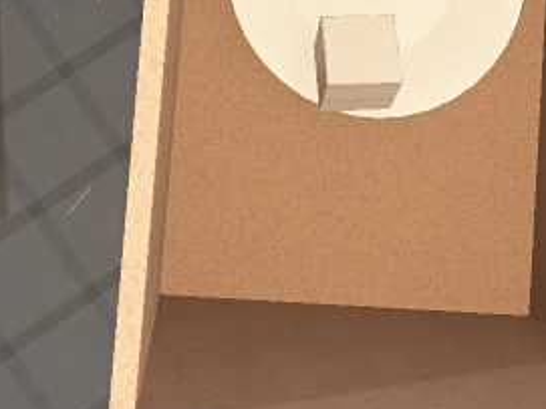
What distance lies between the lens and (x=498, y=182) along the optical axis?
44.9cm

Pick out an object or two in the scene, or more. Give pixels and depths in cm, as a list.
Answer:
- block [357,63]: 38.6 cm

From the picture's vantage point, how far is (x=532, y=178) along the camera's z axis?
451mm

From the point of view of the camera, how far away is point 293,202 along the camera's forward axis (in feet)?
1.441

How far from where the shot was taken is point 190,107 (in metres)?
0.432

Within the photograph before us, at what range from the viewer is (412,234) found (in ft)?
1.463

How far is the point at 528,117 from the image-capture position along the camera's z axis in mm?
449

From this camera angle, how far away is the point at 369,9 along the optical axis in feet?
1.425
